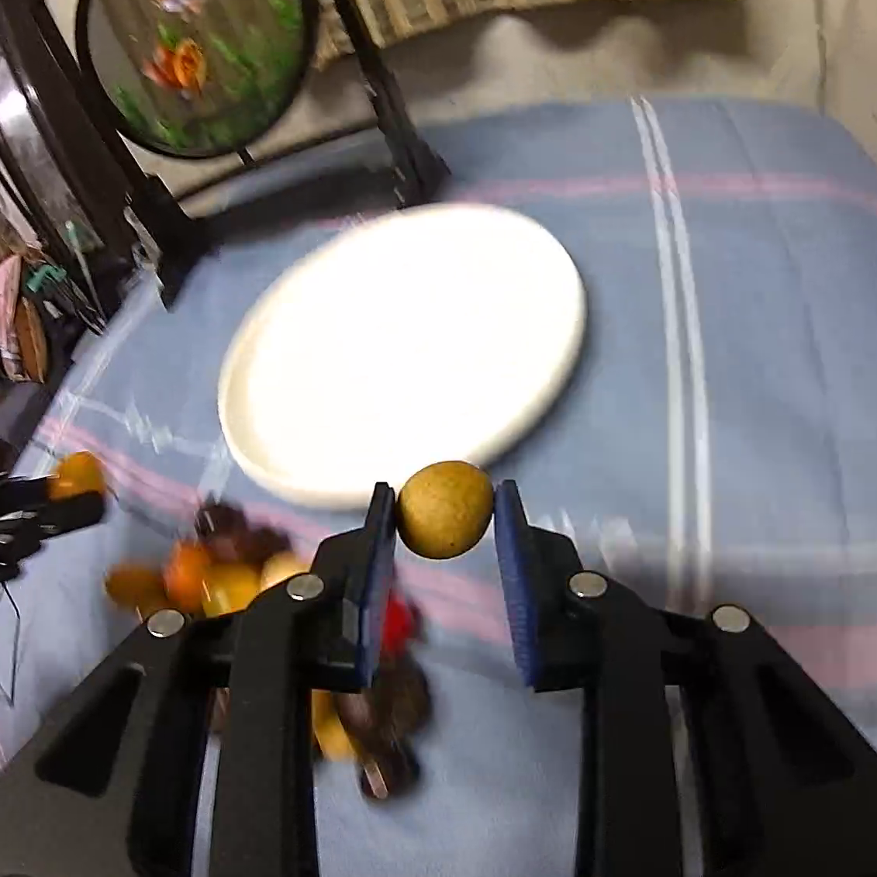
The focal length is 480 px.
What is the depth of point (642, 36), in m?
0.715
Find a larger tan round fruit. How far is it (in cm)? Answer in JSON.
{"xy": [443, 511], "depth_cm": 11.2}
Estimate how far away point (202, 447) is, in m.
0.335
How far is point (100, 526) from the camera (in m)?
0.311
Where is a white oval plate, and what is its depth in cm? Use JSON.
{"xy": [422, 340], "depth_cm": 32.5}
